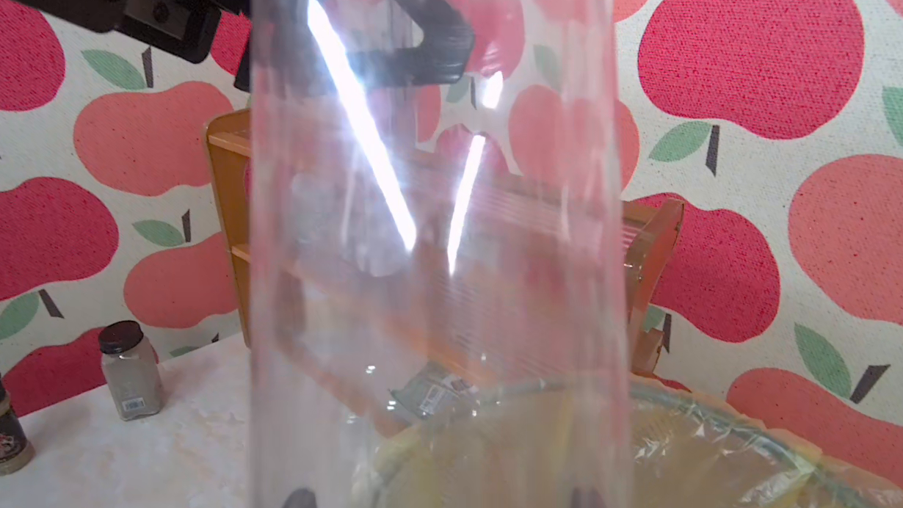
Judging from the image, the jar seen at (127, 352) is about 4.4 inches long.
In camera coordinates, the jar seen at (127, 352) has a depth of 21.9 inches.
